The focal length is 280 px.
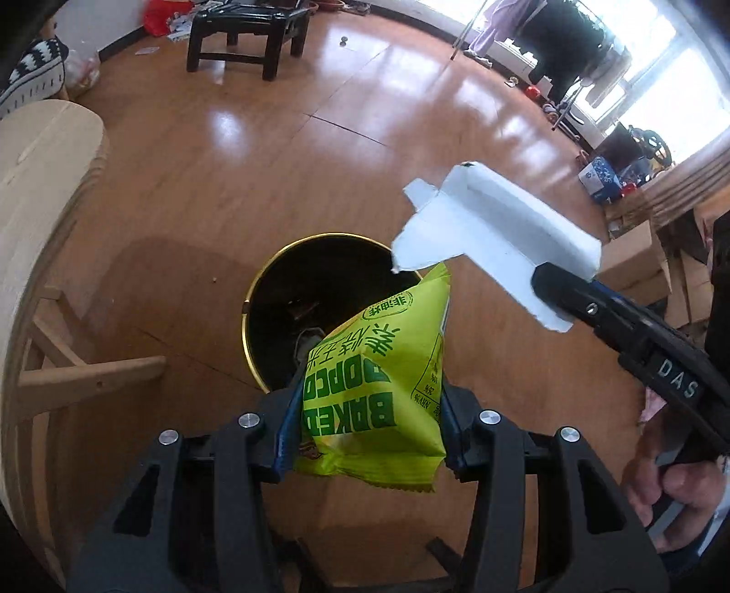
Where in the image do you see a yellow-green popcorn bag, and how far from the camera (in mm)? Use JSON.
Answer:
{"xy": [378, 378], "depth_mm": 77}

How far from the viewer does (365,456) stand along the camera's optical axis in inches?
2.99

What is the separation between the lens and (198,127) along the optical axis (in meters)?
0.63

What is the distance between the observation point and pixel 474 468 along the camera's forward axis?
0.196 feet

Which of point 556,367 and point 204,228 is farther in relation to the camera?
point 556,367

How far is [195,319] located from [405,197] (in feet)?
2.10

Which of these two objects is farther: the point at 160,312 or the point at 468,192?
the point at 160,312

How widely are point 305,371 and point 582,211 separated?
1.93 metres

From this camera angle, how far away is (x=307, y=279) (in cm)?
45.1

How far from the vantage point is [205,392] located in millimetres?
452

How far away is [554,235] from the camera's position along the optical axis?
117 millimetres

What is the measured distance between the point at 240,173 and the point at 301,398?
2.348ft

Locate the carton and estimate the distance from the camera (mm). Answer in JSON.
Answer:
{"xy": [493, 227], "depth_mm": 135}

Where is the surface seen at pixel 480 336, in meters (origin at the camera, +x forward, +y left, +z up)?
(0.708, -0.308, -0.109)

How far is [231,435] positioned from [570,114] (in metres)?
3.05

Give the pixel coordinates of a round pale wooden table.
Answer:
(41, 182)

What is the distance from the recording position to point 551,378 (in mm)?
760

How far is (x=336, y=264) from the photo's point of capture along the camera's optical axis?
422 millimetres

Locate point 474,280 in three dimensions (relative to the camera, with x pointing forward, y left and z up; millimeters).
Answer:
(766, -314, 45)

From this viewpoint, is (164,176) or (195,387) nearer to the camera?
(195,387)
